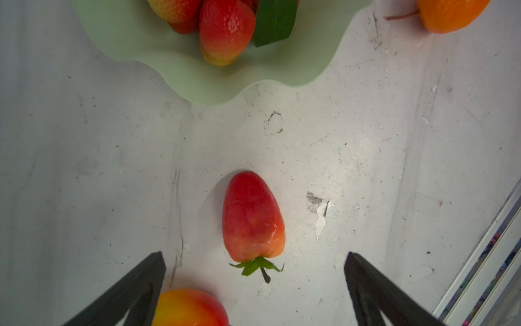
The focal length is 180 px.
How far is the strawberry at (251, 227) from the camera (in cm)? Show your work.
Actual span ~ 5.2 cm
Edges: (222, 227), (284, 227)
Apparent span = 284 - 222 = 62 px
Distance from the camera = focal length * actual span / apparent span = 180 * 5.2 / 62 = 15.1 cm
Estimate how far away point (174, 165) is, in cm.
18.6
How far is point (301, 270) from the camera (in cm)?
19.8
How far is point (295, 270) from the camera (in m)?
0.197
